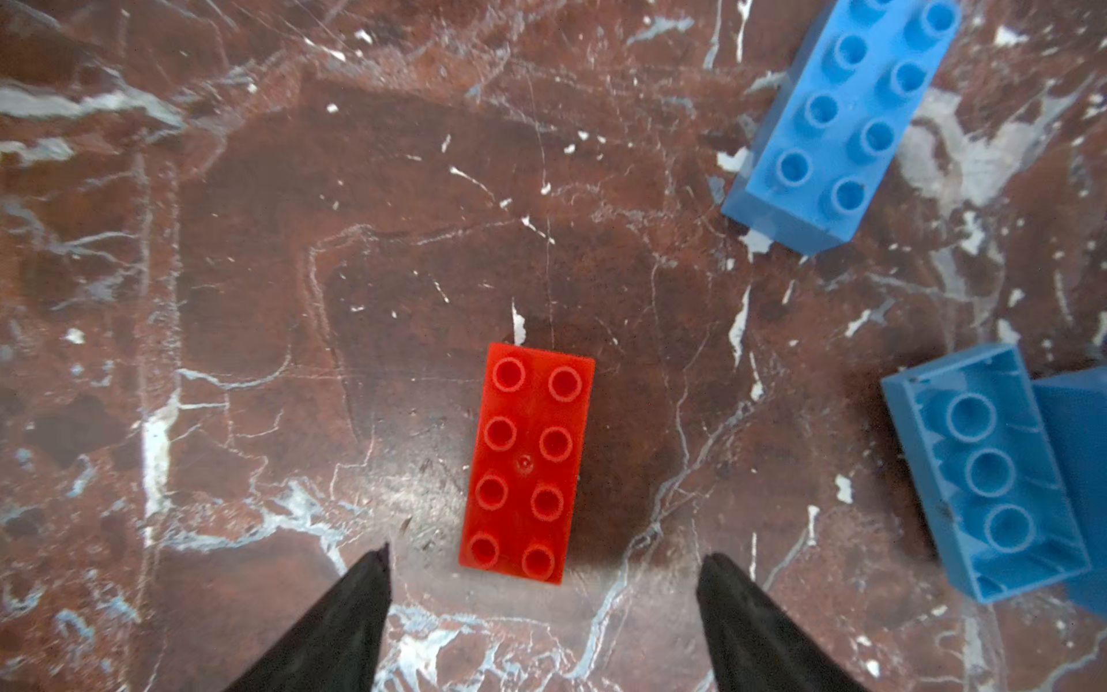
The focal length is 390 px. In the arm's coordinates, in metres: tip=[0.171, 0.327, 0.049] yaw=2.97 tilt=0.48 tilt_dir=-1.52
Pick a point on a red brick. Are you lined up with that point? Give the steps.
Red brick: at (526, 462)
Where the gripper would land: (542, 534)
Error right in the picture ≈ -0.004 m
Error up in the picture ≈ 0.020 m
Picture right, in the arm's axes = (cos(yaw), sin(yaw)) = (cos(2.97), sin(2.97)) = (-0.985, 0.171)
Picture up, in the arm's axes = (-sin(yaw), cos(yaw)) = (-0.171, -0.985)
Move = error right × picture right + error up × picture up = -0.004 × (-0.985, 0.171) + 0.020 × (-0.171, -0.985) = (0.001, -0.020) m
Goal = tip + move = (0.171, 0.327) + (0.001, -0.020) = (0.172, 0.307) m
Distance to move = √(0.001² + (-0.020)²) = 0.02002 m
Lined up (within 0.02 m)? 0.02002 ≥ 0.02, so no
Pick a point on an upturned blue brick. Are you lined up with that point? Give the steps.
Upturned blue brick: at (982, 473)
Where the gripper would land: (542, 534)
Error right in the picture ≈ 0.130 m
Error up in the picture ≈ 0.015 m
Picture right, in the arm's axes = (cos(yaw), sin(yaw)) = (cos(2.97), sin(2.97)) = (-0.985, 0.171)
Picture up, in the arm's axes = (-sin(yaw), cos(yaw)) = (-0.171, -0.985)
Move = error right × picture right + error up × picture up = 0.130 × (-0.985, 0.171) + 0.015 × (-0.171, -0.985) = (-0.131, 0.007) m
Goal = tip + move = (0.171, 0.327) + (-0.131, 0.007) = (0.040, 0.334) m
Distance to move = √((-0.131)² + 0.007²) = 0.131 m
Lined up (within 0.02 m)? 0.131 ≥ 0.02, so no
